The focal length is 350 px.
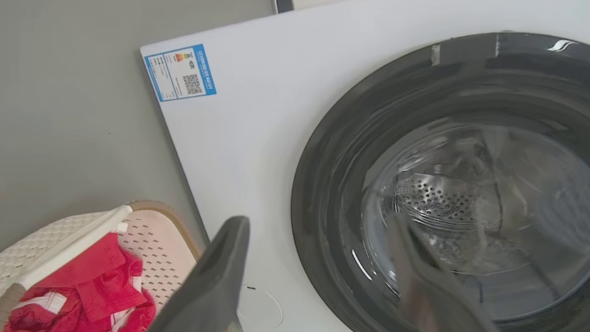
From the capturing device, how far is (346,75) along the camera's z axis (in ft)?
1.40

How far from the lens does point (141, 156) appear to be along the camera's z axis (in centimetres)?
52.9

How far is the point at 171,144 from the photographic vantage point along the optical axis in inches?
22.92

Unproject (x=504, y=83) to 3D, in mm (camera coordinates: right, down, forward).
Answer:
(214, -84, 346)

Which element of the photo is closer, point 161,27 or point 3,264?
point 3,264

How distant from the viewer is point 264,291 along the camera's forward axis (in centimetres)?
61.6

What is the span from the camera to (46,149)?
40.8cm

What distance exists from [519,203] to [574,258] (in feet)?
0.31

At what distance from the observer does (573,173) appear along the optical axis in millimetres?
373

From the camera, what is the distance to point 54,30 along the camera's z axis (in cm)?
41.7

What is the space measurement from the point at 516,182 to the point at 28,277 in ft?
1.66

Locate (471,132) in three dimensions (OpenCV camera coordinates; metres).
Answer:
(0.218, -0.042, 0.420)

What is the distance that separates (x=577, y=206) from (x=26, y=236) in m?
0.61

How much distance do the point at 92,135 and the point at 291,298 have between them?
39.0cm

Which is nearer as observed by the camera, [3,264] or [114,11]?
[3,264]

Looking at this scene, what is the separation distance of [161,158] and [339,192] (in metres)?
0.29

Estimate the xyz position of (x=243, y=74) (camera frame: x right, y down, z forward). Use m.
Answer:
(-0.067, -0.119, 0.477)

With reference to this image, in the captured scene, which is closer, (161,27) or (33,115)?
(33,115)

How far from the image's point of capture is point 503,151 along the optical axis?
408 millimetres

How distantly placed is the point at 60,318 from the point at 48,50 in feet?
0.95

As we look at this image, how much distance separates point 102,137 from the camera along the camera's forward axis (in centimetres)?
47.3
